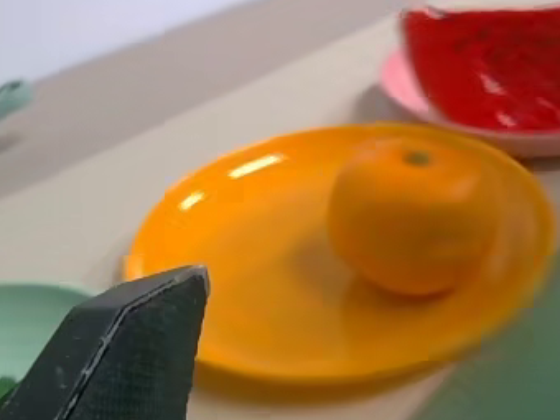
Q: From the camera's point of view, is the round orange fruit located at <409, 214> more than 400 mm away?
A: no
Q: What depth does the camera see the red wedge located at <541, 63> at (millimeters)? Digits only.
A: 381
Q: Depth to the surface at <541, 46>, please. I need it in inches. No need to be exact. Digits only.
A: 15
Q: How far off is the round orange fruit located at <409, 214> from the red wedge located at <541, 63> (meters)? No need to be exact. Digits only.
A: 0.18
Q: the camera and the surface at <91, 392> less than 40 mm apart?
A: no
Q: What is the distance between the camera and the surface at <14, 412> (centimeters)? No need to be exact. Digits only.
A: 7
